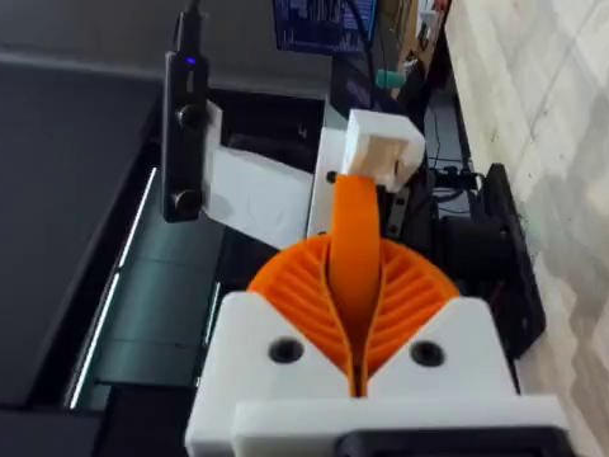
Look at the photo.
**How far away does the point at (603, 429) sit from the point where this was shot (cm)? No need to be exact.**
28 centimetres.

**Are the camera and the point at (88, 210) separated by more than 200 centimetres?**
Yes.

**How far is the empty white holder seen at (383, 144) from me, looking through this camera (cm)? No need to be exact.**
24 centimetres.

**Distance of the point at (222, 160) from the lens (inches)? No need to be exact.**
14 inches.

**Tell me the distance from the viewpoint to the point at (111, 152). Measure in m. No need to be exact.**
3.19 metres.

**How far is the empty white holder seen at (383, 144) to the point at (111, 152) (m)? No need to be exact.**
3.27 metres.

